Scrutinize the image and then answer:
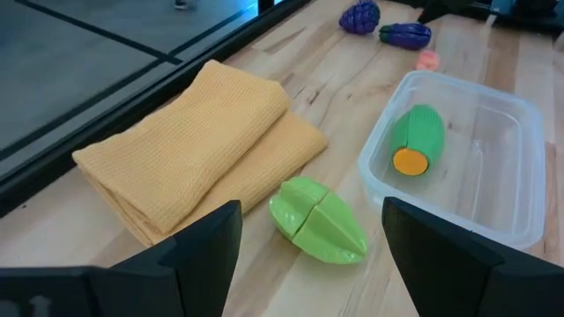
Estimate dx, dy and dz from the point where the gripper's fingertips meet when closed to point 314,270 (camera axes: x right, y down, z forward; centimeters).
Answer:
(1.1, 6.2, 10.1)

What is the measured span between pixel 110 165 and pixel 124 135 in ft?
0.117

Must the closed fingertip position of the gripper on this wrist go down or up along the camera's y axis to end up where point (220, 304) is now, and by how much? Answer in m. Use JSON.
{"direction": "down", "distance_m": 0.023}

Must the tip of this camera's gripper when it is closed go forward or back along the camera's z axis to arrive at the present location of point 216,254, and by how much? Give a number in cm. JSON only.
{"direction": "back", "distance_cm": 3.2}

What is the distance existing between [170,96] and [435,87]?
29.2 cm

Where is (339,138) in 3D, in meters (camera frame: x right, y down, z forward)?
(0.058, -0.024, 0.302)

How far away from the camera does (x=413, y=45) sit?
1.376 feet

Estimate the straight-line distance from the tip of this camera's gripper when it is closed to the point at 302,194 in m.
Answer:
0.105

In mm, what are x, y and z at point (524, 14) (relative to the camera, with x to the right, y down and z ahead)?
(396, -243, 467)

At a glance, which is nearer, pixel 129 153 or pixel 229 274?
pixel 229 274

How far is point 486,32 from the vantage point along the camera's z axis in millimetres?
473

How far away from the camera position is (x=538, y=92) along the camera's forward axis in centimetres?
36.1

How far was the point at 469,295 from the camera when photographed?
63mm

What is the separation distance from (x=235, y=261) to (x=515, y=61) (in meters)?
0.510

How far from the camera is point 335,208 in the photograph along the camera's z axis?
0.680 ft

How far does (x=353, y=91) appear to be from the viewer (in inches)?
14.09

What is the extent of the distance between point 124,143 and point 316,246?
176 millimetres

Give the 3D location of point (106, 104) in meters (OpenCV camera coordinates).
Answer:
(-1.034, -0.332, 1.638)

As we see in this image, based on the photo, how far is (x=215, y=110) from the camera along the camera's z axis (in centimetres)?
27.9

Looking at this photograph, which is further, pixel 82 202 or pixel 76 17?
pixel 76 17

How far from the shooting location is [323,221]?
20.1 centimetres

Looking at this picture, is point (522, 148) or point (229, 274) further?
point (522, 148)

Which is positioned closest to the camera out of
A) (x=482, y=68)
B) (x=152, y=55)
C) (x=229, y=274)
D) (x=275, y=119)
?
(x=229, y=274)

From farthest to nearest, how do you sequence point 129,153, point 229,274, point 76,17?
point 76,17
point 129,153
point 229,274

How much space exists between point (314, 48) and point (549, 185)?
12.73 inches

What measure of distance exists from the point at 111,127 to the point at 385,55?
368 millimetres

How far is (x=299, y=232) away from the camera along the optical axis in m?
0.199
